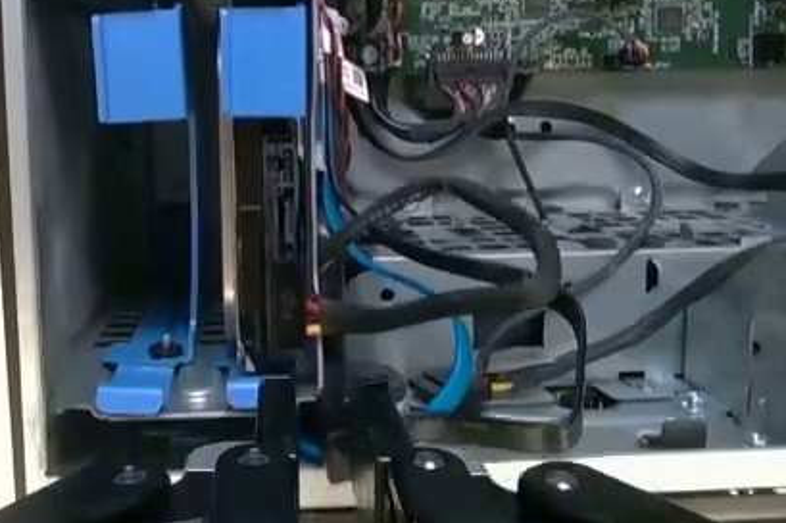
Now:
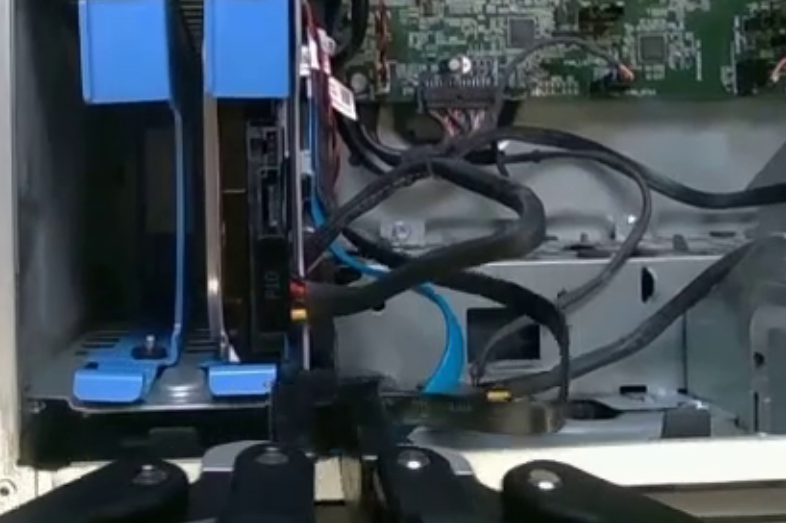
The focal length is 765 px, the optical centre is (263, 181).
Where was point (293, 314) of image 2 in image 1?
[308, 330]
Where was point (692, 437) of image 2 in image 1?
[689, 448]
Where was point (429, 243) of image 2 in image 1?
[436, 214]
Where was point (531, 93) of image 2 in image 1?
[543, 65]
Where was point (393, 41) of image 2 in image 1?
[405, 12]
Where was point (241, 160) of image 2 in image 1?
[257, 176]
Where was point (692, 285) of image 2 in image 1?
[696, 283]
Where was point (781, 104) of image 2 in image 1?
out of view
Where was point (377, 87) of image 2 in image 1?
[388, 60]
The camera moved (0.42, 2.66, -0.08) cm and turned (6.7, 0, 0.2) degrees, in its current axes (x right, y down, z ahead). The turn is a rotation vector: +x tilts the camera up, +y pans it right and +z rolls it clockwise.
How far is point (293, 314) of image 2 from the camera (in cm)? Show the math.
Match in image 1: (308, 330)
Lens distortion: small
With the camera's turn undone = (308, 330) rotated by (-6.7, 0, -0.2) degrees = (310, 425)
Disparity in y = 425 − 314 = 111 px
Pixels from centre = 425 − 181 = 244 px
Depth = (focal length × move down − pixels from centre × move ahead) / disparity = (765 × 2.66 − 244 × (-0.08)) / 111 = (2034.9 − (-19.52)) / 111 = 2054.42 / 111 = 18.5 cm
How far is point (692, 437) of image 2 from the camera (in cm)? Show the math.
Match in image 1: (689, 448)
Lens distortion: small
With the camera's turn undone = (689, 448) rotated by (-6.7, 0, -0.2) degrees = (711, 552)
Disparity in y = 552 − 437 = 115 px
Pixels from centre = 552 − 181 = 371 px
Depth = (focal length × move down − pixels from centre × move ahead) / disparity = (765 × 2.66 − 371 × (-0.08)) / 115 = (2034.9 − (-29.68)) / 115 = 2064.58 / 115 = 18.0 cm
